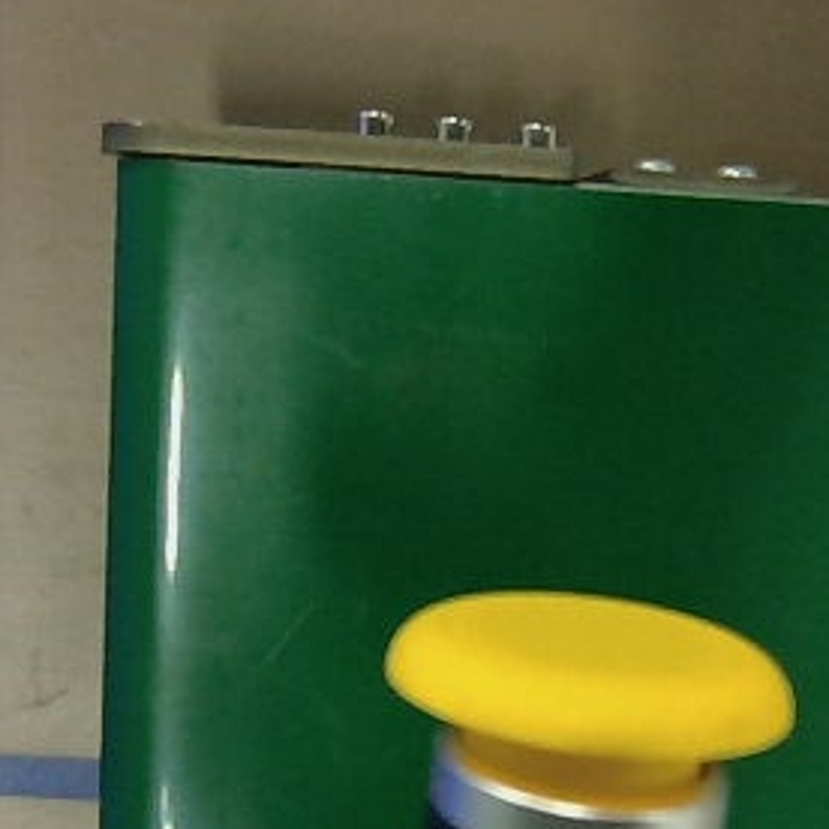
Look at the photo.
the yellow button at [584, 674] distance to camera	14 centimeters
